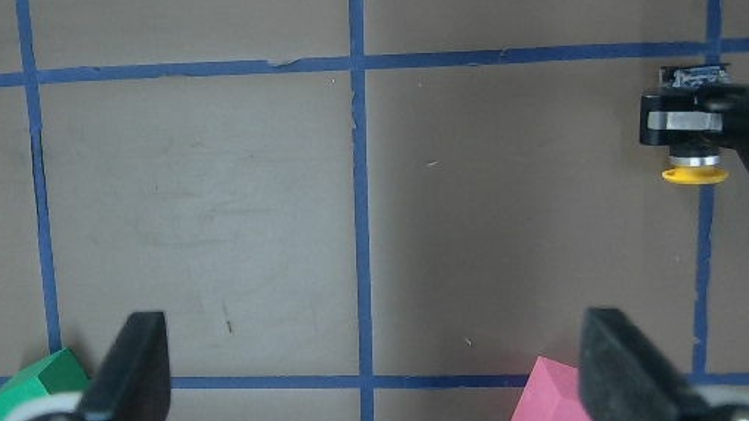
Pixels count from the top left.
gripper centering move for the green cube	Left 216 mm, down 191 mm.
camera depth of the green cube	509 mm.
